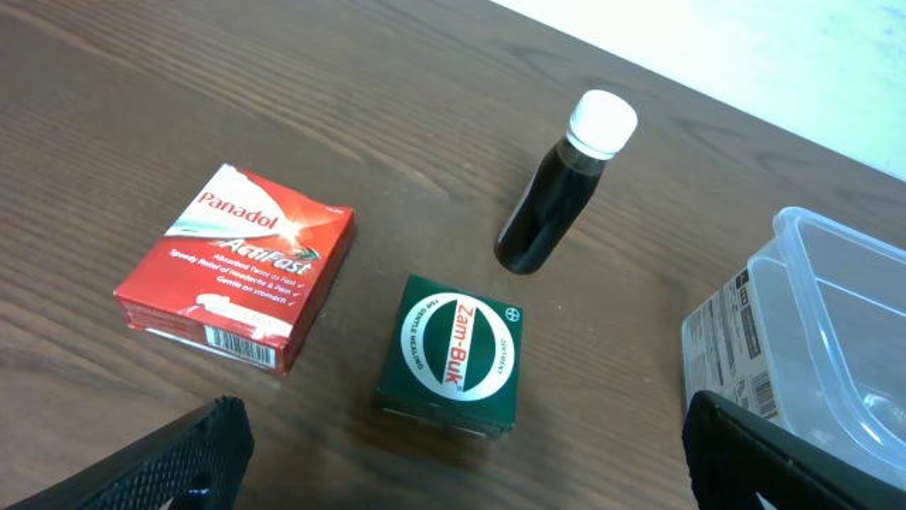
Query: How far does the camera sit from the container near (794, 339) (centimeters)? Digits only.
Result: 21.2
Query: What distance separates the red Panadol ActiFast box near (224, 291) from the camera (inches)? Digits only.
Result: 7.7
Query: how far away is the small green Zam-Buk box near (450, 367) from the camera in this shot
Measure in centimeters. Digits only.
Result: 20.9
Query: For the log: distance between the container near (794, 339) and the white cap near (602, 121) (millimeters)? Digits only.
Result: 135
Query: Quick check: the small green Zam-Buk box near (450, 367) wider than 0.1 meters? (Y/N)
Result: N
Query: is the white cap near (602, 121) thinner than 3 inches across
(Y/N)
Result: Y
